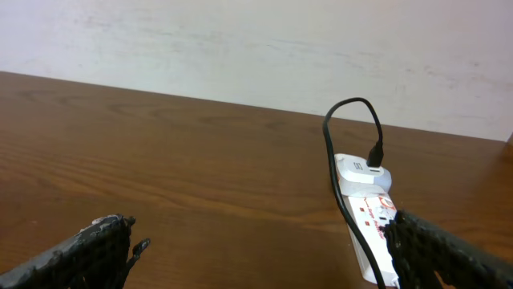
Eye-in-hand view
The approach depth from the fingertips to the white adapter seen at <364, 181> is about 8.3 in.
